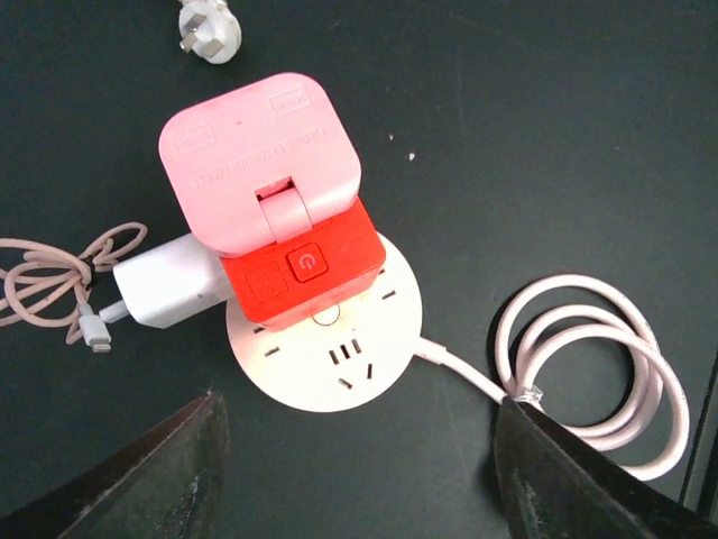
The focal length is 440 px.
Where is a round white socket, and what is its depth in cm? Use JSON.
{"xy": [332, 362], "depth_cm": 22.2}
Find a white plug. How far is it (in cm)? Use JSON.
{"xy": [210, 30], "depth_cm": 24.9}
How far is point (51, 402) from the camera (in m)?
0.23
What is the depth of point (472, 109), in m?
0.28
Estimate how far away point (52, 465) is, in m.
0.23
